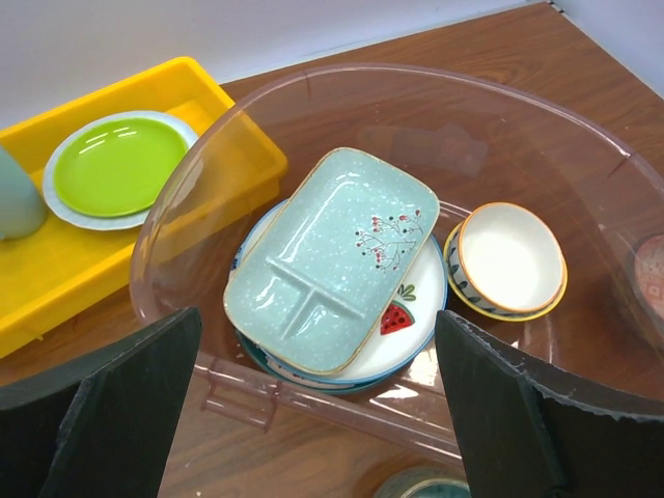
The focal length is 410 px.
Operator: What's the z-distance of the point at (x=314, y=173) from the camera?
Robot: Approximately 410 millimeters.
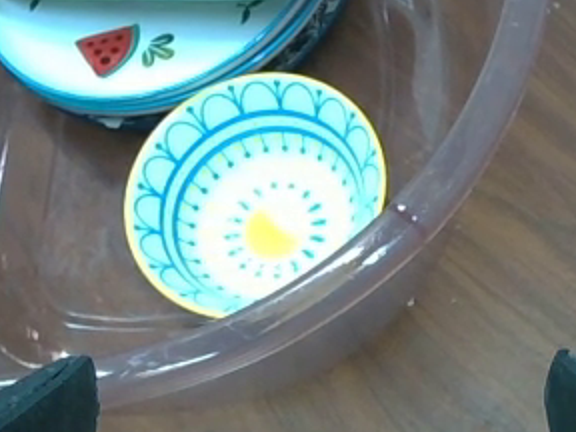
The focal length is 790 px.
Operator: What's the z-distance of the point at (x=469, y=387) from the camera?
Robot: Approximately 355 millimeters.
